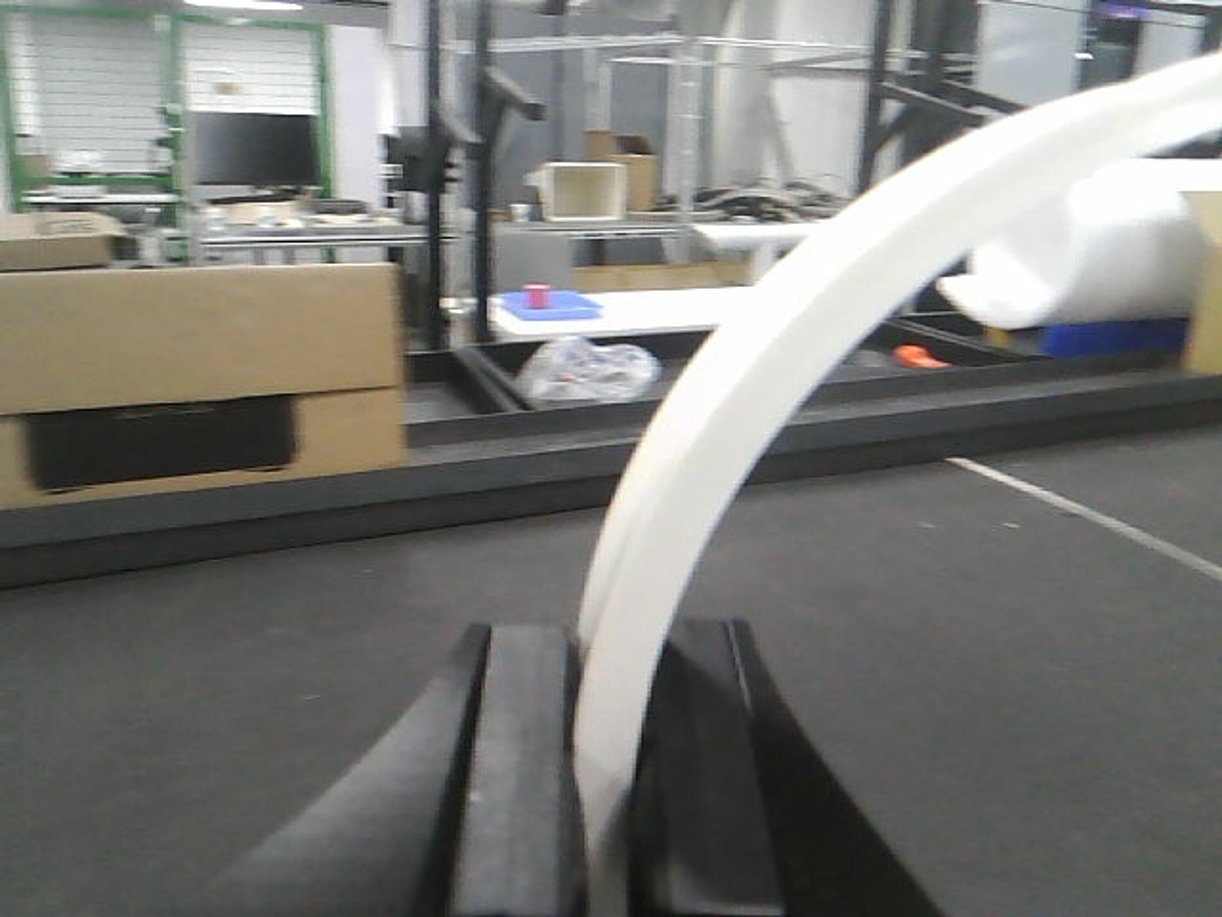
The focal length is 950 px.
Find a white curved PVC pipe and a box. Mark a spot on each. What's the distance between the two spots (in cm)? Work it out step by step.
White curved PVC pipe: at (837, 285), depth ~ 10.0 cm
Box: at (163, 381), depth ~ 88.7 cm
Difference across the image ~ 41.9 cm
Depth difference = 88.7 - 10.0 = 78.7 cm
Straight-line distance = sqrt(difference across the image**2 + depth difference**2) = sqrt(41.9**2 + 78.7**2) = 89.2 cm
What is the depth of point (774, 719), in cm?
9.9
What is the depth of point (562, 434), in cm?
129.0
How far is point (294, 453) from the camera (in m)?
0.948
